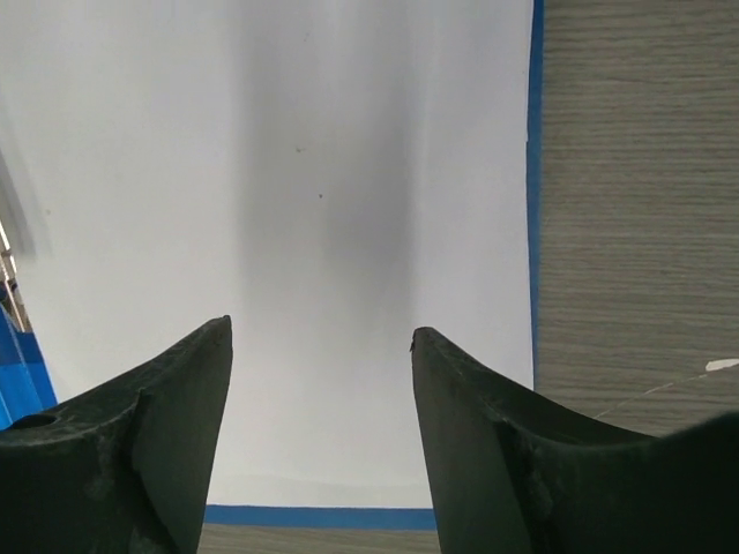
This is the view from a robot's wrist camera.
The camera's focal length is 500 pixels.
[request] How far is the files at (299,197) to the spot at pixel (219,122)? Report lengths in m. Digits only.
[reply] 0.040
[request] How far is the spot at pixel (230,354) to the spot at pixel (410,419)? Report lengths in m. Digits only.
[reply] 0.107
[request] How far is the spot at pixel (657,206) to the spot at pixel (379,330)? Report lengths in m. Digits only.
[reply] 0.113
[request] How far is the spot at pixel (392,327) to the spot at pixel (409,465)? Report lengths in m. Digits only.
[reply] 0.072
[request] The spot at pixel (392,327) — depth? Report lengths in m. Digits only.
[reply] 0.209
